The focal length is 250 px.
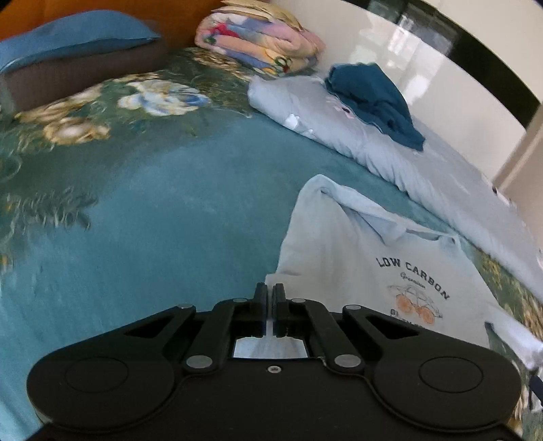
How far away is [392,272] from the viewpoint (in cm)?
28.9

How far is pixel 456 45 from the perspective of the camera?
3.245 ft

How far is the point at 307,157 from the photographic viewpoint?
42.2 centimetres

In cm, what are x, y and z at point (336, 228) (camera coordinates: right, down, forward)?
(7.3, 0.2, 29.4)

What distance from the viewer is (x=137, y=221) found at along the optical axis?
0.707 feet

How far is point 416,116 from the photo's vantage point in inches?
55.25

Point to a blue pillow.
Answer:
(68, 37)

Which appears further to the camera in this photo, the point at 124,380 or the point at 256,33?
the point at 256,33

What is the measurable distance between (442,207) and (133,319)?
54.6cm

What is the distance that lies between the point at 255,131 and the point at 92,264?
0.350 meters

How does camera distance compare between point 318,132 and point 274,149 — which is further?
point 318,132

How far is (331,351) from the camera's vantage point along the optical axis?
64 mm

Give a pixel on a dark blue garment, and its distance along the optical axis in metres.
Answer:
(373, 98), 0.562 metres

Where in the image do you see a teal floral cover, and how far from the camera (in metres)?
(143, 204), 0.232 metres

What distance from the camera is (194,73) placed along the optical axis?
1.879ft

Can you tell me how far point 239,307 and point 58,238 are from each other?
0.192 m

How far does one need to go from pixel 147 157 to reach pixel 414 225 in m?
0.412

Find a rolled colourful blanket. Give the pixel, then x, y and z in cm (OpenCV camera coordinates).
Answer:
[258,44], at (-6.2, -66.8, 75.4)

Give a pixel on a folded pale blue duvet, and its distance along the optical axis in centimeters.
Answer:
(390, 153), 45.7 centimeters

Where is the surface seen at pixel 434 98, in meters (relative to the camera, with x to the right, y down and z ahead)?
(1.059, -0.855, 1.280)

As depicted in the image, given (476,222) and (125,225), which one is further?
(476,222)

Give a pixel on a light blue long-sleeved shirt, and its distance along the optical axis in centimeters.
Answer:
[343,251], 27.2 centimeters

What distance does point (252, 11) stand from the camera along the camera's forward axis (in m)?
0.694
